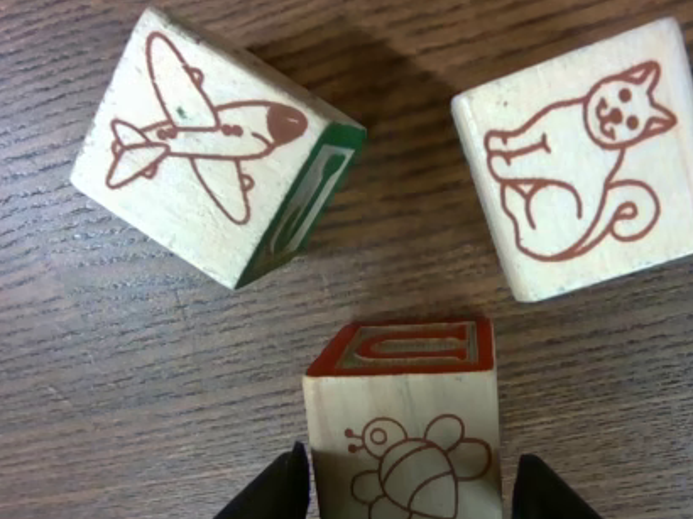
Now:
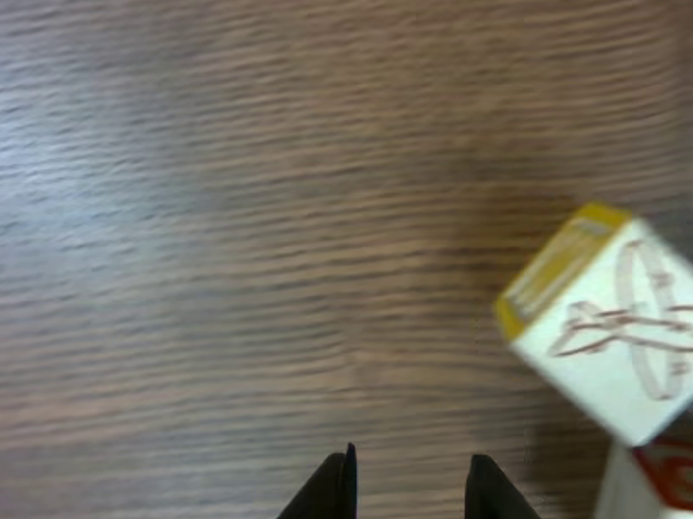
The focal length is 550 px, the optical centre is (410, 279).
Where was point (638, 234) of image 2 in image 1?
[157, 22]
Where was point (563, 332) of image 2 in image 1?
[113, 157]
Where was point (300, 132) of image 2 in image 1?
out of view
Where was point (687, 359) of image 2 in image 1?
[251, 169]
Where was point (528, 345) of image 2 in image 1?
[86, 179]
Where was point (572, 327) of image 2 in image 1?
[119, 149]
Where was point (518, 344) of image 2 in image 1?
[74, 181]
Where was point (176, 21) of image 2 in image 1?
out of view
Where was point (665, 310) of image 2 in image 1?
[212, 111]
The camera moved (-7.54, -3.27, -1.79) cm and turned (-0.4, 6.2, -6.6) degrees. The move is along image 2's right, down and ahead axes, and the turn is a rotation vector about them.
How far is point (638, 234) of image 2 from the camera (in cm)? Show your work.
In image 1: (157, 22)
Lens distortion: small
With the camera's turn undone = (157, 22) rotated by (0.4, -6.2, 6.6) degrees = (114, -30)
Shift in x = 114 − 638 = -524 px
Pixels from centre = 114 − 410 = -296 px
Depth = (focal length × move right − pixels from centre × move ahead) / shift = (550 × (-7.54) − (-296) × (-1.79)) / (-524) = (-4147 − 529.84) / (-524) = -4676.84 / (-524) = 8.9 cm
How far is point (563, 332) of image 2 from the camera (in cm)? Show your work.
In image 1: (113, 157)
Lens distortion: small
With the camera's turn undone = (113, 157) rotated by (0.4, -6.2, 6.6) degrees = (48, 105)
Shift in x = 48 − 563 = -515 px
Pixels from centre = 48 − 410 = -362 px
Depth = (focal length × move right − pixels from centre × move ahead) / shift = (550 × (-7.54) − (-362) × (-1.79)) / (-515) = (-4147 − 647.98) / (-515) = -4794.98 / (-515) = 9.3 cm
